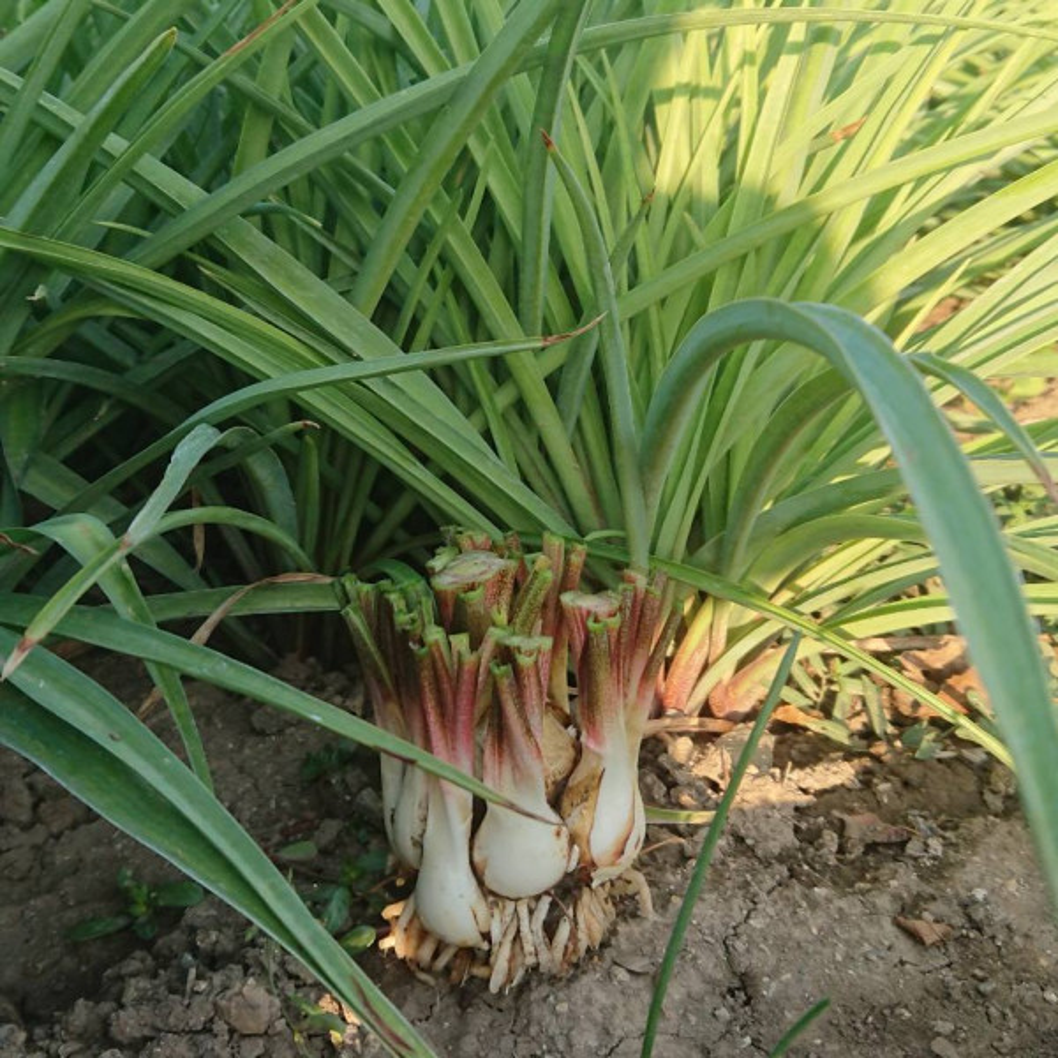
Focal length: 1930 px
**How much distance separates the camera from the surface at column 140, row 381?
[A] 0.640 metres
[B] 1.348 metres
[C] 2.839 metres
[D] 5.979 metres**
A

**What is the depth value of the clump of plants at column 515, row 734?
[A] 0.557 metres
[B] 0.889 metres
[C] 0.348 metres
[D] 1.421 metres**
A

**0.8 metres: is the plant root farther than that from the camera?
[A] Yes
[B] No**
B

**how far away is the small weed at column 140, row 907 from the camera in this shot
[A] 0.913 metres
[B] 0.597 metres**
B

